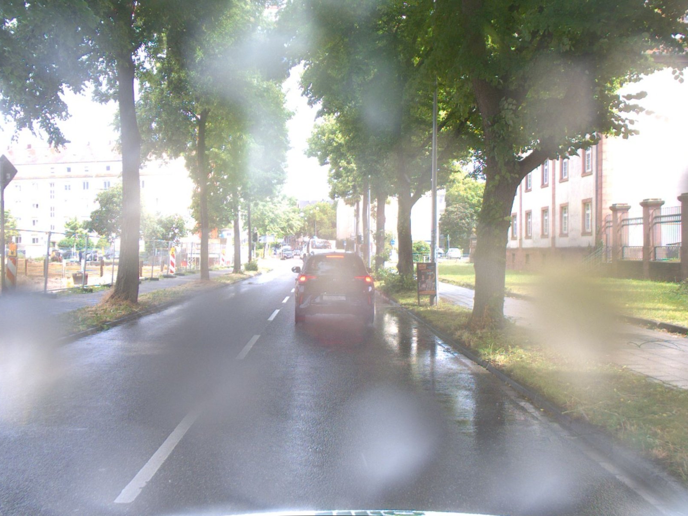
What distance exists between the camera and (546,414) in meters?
6.97

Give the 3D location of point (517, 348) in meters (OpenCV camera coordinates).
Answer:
(2.69, 1.34, 10.84)

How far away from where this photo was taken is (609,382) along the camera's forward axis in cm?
855

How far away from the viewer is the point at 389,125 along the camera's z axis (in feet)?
82.5

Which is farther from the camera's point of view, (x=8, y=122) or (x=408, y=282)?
(x=408, y=282)

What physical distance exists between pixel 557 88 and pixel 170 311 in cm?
1274

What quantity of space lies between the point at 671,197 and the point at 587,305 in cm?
2220

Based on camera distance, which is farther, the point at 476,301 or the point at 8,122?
the point at 8,122

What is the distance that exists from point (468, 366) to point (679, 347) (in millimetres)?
3684

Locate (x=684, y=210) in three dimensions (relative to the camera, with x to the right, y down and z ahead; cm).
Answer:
(1440, -191, 2959)

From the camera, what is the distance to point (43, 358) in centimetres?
1103

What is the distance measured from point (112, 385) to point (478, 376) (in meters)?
4.67

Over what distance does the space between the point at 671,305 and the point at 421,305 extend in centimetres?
654

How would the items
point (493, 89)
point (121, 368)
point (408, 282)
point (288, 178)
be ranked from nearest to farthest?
point (121, 368) → point (493, 89) → point (408, 282) → point (288, 178)

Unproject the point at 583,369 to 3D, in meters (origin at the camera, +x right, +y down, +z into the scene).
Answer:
(3.12, 1.38, 9.09)

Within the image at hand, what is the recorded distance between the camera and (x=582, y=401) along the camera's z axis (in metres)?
6.99

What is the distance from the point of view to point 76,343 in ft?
43.0

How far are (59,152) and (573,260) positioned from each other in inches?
1252

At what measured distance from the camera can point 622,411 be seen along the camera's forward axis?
21.3 feet

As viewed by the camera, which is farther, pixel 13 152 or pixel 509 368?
pixel 13 152

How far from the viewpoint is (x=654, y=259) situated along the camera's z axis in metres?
32.7

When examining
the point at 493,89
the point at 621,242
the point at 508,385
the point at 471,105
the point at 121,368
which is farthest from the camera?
the point at 621,242

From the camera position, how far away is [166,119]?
30.3 m
